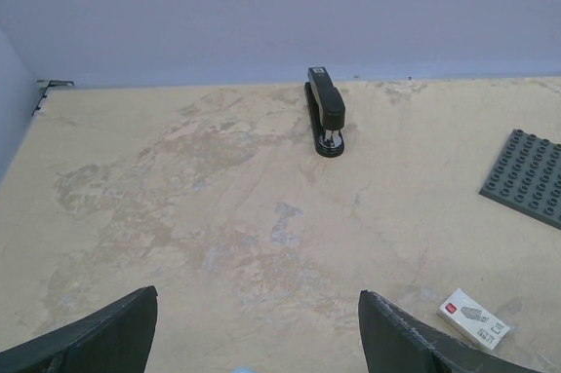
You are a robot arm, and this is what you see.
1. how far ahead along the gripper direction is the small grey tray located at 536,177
10.4 in
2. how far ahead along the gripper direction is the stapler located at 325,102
13.3 in
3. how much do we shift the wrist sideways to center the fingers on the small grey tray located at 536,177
Right by 12.3 in
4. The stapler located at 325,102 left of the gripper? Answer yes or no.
No
